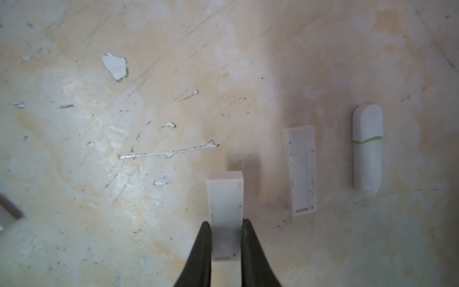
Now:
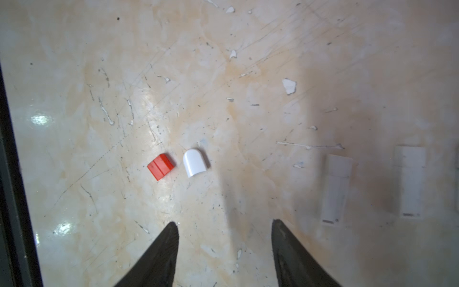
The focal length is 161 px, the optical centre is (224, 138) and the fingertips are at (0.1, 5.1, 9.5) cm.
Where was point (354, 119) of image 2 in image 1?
[225, 103]
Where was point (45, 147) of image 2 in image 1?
out of view
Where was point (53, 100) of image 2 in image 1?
out of view
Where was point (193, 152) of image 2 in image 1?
out of view
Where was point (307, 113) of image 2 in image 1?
[155, 106]
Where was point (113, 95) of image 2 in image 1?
out of view
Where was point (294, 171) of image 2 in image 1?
[157, 191]
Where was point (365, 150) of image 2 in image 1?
[246, 141]
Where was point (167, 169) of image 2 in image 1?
out of view
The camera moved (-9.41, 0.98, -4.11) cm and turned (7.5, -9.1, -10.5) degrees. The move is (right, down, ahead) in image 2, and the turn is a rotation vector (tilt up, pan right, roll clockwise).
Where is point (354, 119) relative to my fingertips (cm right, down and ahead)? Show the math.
In image 1: (225, 103)
Lens distortion: small
With the camera's turn undone = (225, 103) rotated by (-7.5, 9.1, 10.5) degrees = (255, 127)
Shift in x = 255 − 354 = -99 px
Pixels from centre = 255 − 224 = 31 px
Depth = (focal length × move right − pixels from centre × move ahead) ÷ shift = (161 × (-9.41) − 31 × (-4.11)) ÷ (-99) = (-1515.01 − (-127.41)) ÷ (-99) = -1387.6 ÷ (-99) = 14.0 cm
Right of the camera ≈ 11.4 cm
Down from the camera ≈ -1.5 cm
From the fingertips = (right, down, depth) − fingertips = (11.4, -1.5, 14.0) − (0.1, 5.1, 9.5) = (11.3, -6.6, 4.5) cm
Between the fingers? no
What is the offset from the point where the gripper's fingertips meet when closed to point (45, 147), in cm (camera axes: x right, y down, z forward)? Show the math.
In image 1: out of view, so can't triangulate
Depth ≈ 15.1 cm
Right of the camera = (x − centre x) × depth ÷ focal length = (45 − 224) × 15.1 ÷ 161 = -16.8 cm
Down from the camera = (y − centre y) × depth ÷ focal length = (147 − 138) × 15.1 ÷ 161 = 0.8 cm
From the fingertips = (right, down, depth) − fingertips = (-16.8, 0.8, 15.1) − (0.1, 5.1, 9.5) = (-16.9, -4.3, 5.6) cm
Between the fingers? no
